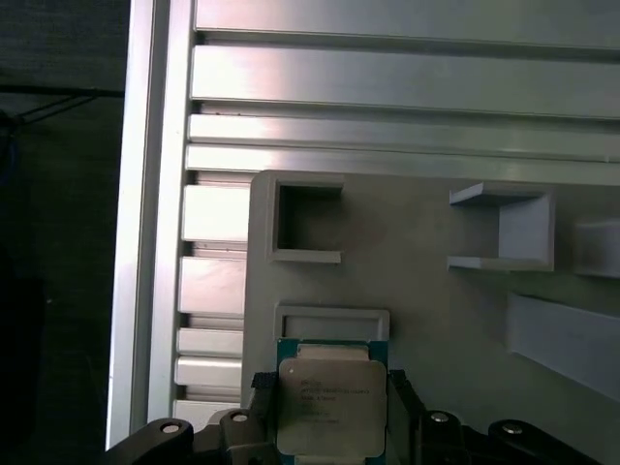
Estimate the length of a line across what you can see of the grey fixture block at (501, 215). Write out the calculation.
Real size ≈ 3.8 cm
Edge pixels: (500, 269), (503, 183)
Size in pixels = √((503 - 500)² + (269 - 183)²) = 86 px
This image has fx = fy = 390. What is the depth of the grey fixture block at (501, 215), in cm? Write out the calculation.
Depth = focal length · real size / size in pixels = 390 · 3.8 / 86 = 17.2 cm
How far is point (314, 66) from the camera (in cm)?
21.7
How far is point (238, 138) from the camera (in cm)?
21.7
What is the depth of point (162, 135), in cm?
21.7
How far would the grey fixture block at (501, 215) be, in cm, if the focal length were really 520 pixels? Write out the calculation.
Depth = focal length · real size / size in pixels = 520 · 3.8 / 86 = 23.0 cm
